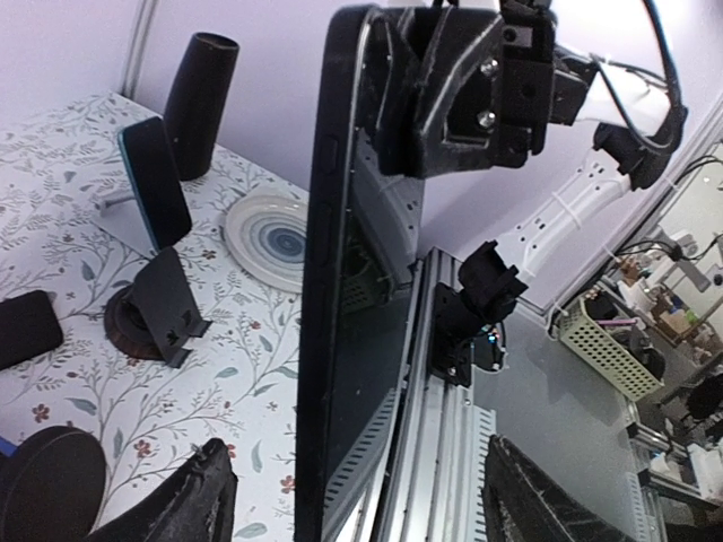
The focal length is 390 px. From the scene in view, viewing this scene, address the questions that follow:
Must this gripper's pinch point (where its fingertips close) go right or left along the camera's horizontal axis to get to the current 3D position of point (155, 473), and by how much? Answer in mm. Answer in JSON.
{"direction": "left", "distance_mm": 164}

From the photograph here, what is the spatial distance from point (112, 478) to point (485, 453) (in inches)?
15.80

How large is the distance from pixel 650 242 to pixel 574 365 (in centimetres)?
28.7

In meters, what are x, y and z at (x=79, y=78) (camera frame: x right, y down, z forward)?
(-0.521, -0.351, 0.534)

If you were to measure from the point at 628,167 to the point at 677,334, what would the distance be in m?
5.35

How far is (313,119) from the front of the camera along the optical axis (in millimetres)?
647

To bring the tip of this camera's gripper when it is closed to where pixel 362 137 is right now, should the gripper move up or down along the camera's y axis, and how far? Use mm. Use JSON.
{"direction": "up", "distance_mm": 75}

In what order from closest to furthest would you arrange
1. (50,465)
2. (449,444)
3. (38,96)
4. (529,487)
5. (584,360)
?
1. (529,487)
2. (50,465)
3. (449,444)
4. (38,96)
5. (584,360)

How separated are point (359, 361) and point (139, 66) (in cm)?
85.0

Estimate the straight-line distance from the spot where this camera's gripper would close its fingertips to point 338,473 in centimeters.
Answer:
0.7

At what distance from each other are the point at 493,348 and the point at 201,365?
437mm

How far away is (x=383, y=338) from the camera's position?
4.40 inches

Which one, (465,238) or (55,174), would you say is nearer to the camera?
(55,174)

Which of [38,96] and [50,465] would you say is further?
[38,96]

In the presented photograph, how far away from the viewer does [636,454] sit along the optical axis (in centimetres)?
54.8

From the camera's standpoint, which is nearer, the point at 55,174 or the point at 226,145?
the point at 55,174

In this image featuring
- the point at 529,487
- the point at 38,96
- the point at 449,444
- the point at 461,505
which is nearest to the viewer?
the point at 529,487

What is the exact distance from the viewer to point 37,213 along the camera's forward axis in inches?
14.19

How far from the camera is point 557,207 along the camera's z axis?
1.406 feet

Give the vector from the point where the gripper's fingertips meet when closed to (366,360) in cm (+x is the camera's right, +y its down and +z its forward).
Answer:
(0.2, -2.7, 0.4)

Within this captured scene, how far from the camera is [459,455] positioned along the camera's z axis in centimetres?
40.1

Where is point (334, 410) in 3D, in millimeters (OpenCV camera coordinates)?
(-5, 31, 78)

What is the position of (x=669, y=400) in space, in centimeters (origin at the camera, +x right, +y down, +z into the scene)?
(266.9, 115.5, 241.6)

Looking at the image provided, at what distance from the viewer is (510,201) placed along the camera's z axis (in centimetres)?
66.2

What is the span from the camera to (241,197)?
1.893ft

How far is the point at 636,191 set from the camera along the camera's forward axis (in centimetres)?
58.0

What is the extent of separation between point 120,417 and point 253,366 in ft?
0.48
